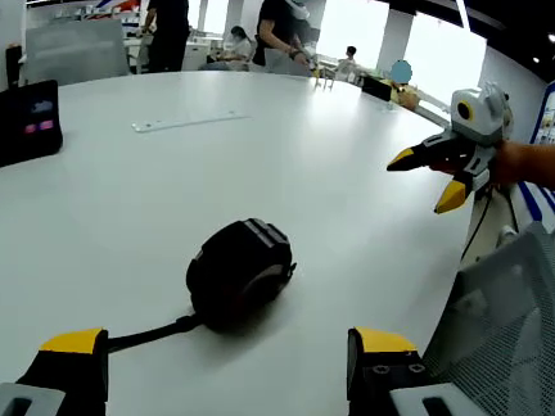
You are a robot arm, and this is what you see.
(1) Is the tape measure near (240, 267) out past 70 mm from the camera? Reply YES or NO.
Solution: YES
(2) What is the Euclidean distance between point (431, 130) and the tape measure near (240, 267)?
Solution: 1550 mm
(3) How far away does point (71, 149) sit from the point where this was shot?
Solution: 379 mm
